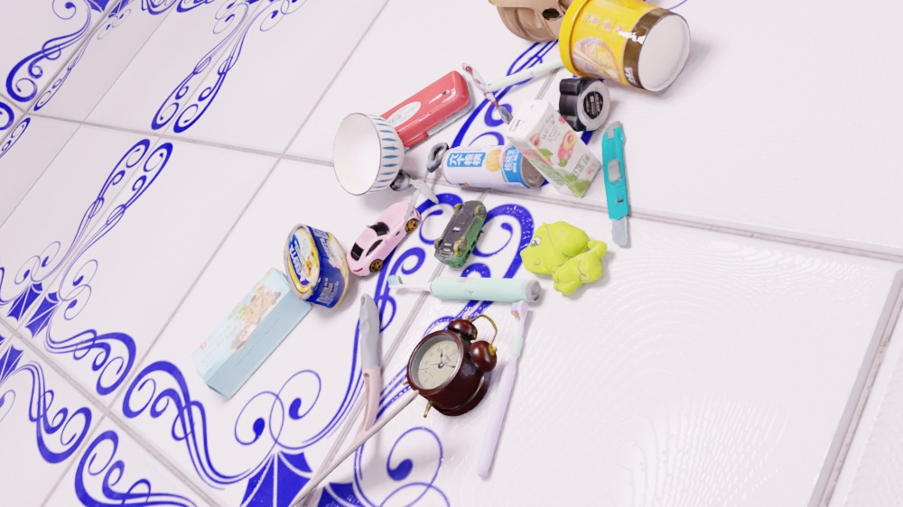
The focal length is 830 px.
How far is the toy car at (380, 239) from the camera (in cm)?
111.3
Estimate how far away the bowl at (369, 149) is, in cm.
117.1
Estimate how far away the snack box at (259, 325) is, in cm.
114.7
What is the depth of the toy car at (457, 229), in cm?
101.9
